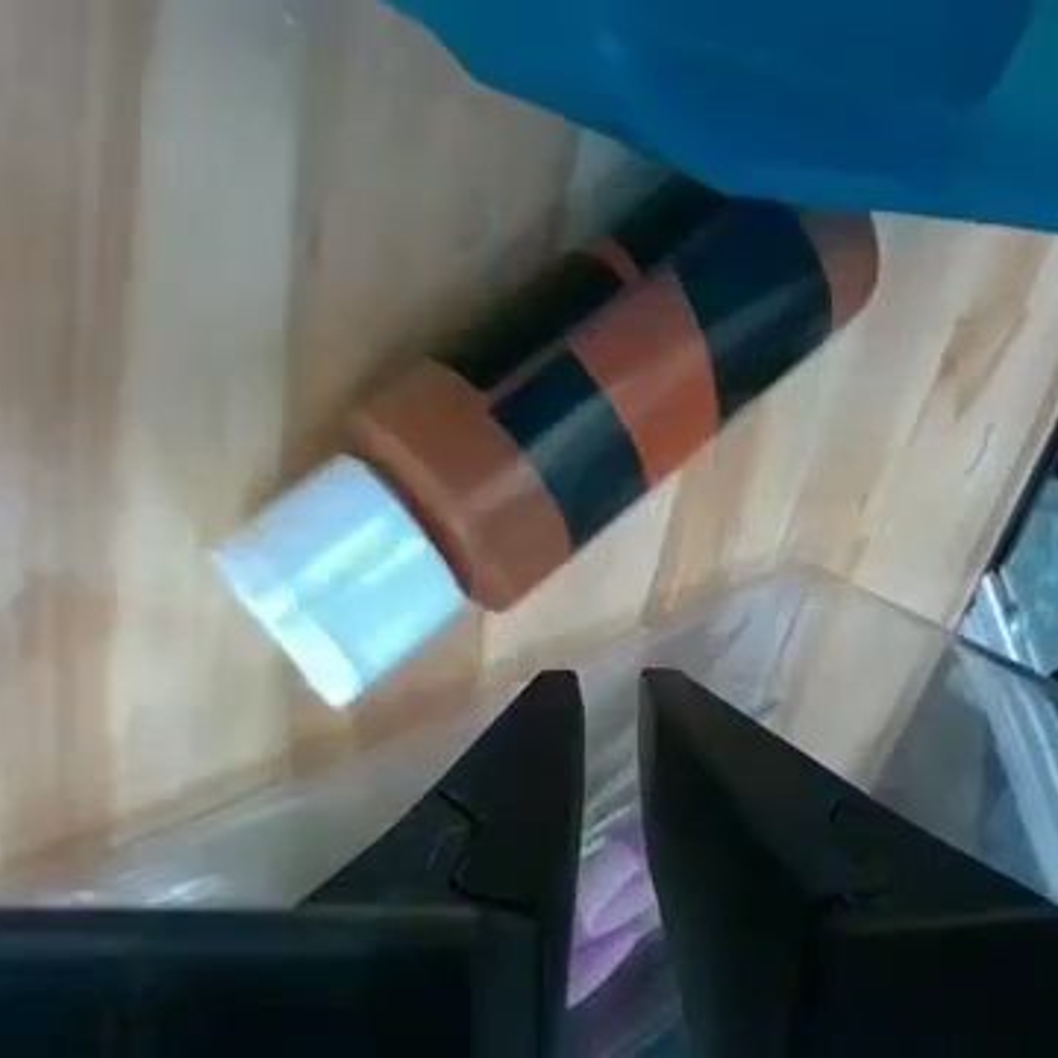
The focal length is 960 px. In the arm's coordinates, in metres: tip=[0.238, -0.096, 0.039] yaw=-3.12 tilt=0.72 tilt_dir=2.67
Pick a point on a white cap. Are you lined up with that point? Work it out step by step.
White cap: pixel (336, 574)
Spot straight below the gripper: (502, 607)
Offset right in the image ≈ -0.018 m
Offset up in the image ≈ 0.007 m
Image right, in the arm's axes = (cos(yaw), sin(yaw)) = (cos(-3.12), sin(-3.12)) = (-1.000, -0.022)
Image up, in the arm's axes = (-sin(yaw), cos(yaw)) = (0.022, -1.000)
Move = offset right × image right + offset up × image up = -0.018 × (-1.000, -0.022) + 0.007 × (0.022, -1.000) = (0.018, -0.007) m
New position = tip + move = (0.238, -0.096) + (0.018, -0.007) = (0.256, -0.103) m
Distance to move = √(0.018² + (-0.007)²) = 0.019 m
Lined up (within 0.02 m)? 0.019 < 0.02, so yes
